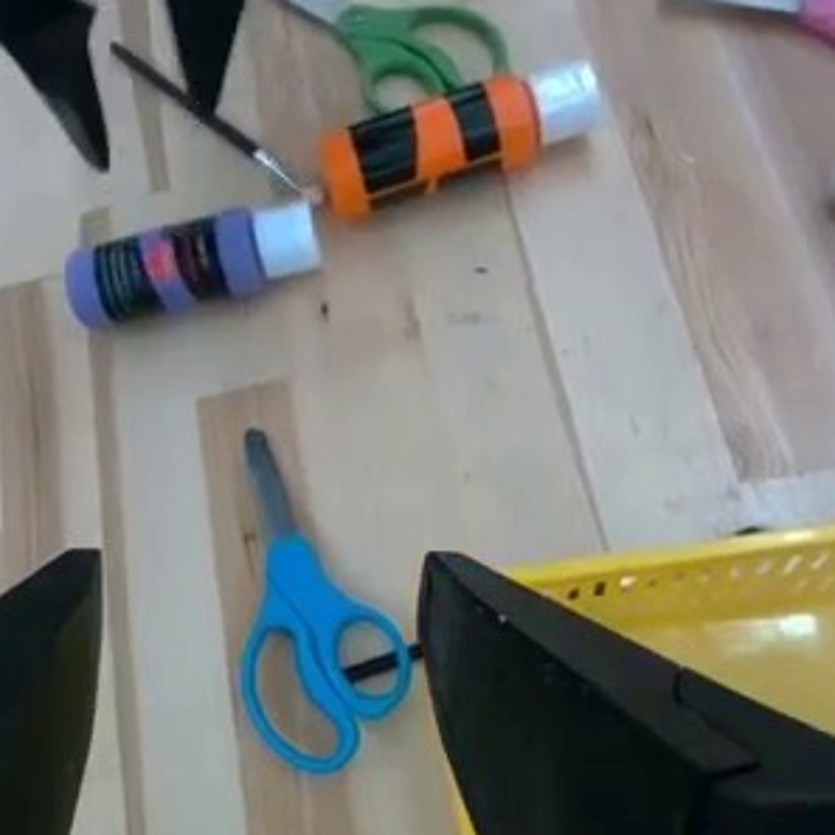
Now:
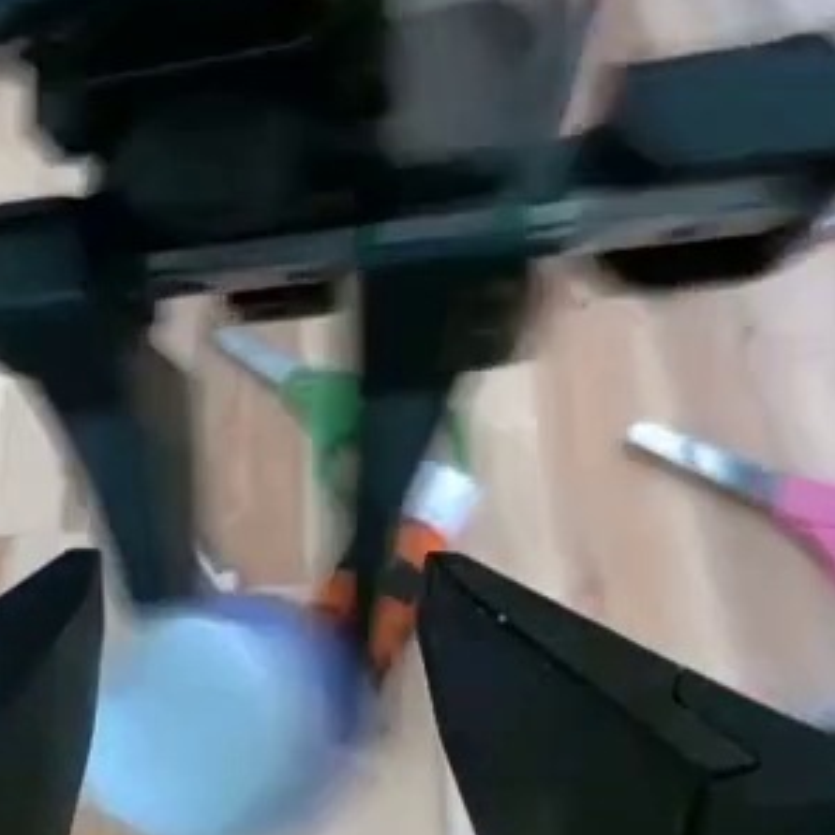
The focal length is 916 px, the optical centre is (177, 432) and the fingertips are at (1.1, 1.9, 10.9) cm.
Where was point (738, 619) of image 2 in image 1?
[774, 121]
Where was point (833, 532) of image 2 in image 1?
out of view
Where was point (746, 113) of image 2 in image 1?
out of view
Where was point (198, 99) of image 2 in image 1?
out of view
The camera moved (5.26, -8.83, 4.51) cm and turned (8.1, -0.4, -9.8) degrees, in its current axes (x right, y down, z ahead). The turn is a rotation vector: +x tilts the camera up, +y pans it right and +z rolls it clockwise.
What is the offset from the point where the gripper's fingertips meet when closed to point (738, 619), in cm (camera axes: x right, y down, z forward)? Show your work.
In image 1: (774, 121)
Lens distortion: small
Corrected for the turn = (774, 121) rotated by (-8.1, 0.4, 9.8) degrees = (798, 360)
Shift in y = 360 - 619 = -259 px
Pixels from centre = 360 - 432 = -72 px
Depth = (focal length * move down - pixels from centre * move ahead) / shift = (916 * (-8.83) - (-72) * 4.51) / (-259) = (-8088.28 - (-324.72)) / (-259) = -7763.56 / (-259) = 30.0 cm
Right of the camera ~ 18.6 cm
Down from the camera ~ 6.2 cm
Offset = (right, down, depth) - fingertips = (18.6, 6.2, 30.0) - (1.1, 1.9, 10.9) = (17.5, 4.3, 19.1) cm
Between the fingers? no
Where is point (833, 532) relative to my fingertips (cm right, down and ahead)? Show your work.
In image 1: out of view, so can't triangulate
Estimated depth ~ 29.0 cm
Right of the camera ~ 21.0 cm
Down from the camera ~ 3.2 cm
Offset = (right, down, depth) - fingertips = (21.0, 3.2, 29.0) - (1.1, 1.9, 10.9) = (19.9, 1.3, 18.1) cm
Between the fingers? no
